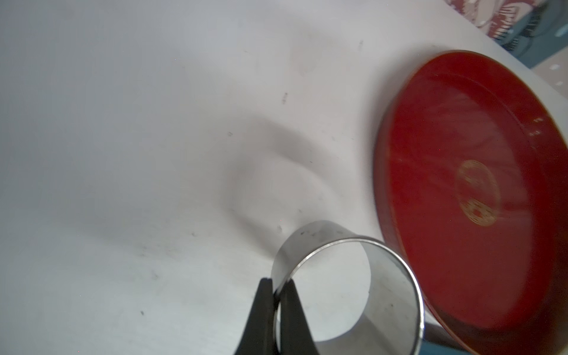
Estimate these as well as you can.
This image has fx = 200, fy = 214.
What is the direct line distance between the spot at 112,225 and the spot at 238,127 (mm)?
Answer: 109
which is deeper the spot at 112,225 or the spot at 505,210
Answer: spot at 505,210
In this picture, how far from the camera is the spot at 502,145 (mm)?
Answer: 258
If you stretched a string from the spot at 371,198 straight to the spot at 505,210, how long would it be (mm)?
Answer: 190
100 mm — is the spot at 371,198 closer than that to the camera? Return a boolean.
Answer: false
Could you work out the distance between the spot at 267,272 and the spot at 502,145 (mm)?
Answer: 333
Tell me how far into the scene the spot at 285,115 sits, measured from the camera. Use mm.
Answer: 181
